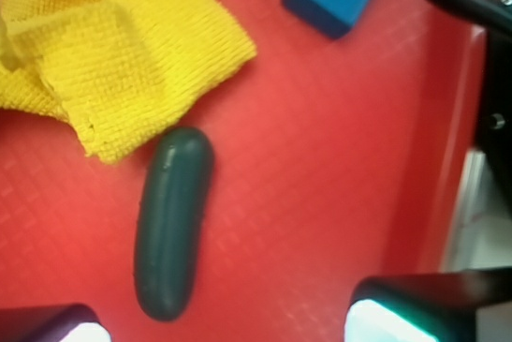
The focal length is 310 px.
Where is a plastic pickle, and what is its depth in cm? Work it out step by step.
Pixel: (172, 221)
Opposite edges: (154, 318), (187, 127)
Size in pixels = √((187 − 154)² + (318 − 127)²) = 194 px
Real size ≈ 7.5 cm
Distance = focal length × real size ÷ size in pixels = 310 × 7.5 ÷ 194 = 12.0 cm
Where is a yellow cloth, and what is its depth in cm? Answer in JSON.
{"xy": [103, 59], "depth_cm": 8.3}
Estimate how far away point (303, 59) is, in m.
0.13
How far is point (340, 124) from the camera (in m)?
0.13
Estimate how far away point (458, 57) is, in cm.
12.2
